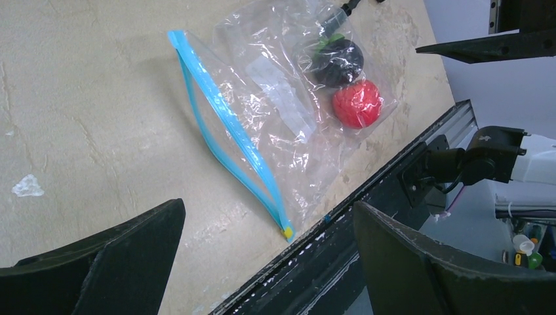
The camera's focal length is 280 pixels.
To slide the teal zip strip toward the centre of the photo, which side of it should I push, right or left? left
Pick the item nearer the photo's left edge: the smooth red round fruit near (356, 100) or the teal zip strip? the teal zip strip
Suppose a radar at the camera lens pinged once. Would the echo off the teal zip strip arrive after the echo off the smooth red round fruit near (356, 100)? no
